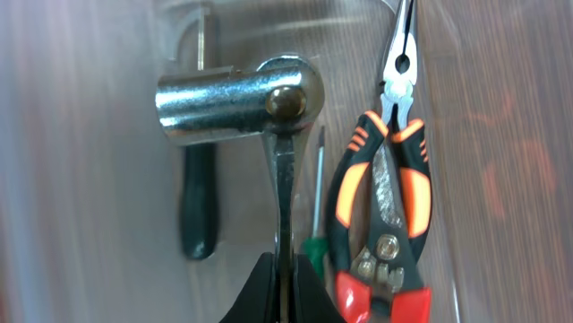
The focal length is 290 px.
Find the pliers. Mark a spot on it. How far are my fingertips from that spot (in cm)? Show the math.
Where the fingertips would meet: pixel (283, 267), depth: about 9.5 cm
Pliers: pixel (379, 279), depth: about 16.0 cm
Ahead = object depth - fingertip depth = 16.0 - 9.5 = 6.5 cm
Right of the fingertips: about 5.3 cm
Down from the fingertips: about 3.1 cm
Distance = sqrt(ahead^2 + right^2 + down^2) = sqrt(6.5^2 + 5.3^2 + 3.1^2) = 8.9 cm
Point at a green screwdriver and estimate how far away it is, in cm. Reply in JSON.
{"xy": [315, 246], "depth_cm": 16.8}
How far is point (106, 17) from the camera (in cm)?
17.6
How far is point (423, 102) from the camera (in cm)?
18.1
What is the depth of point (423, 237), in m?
0.16
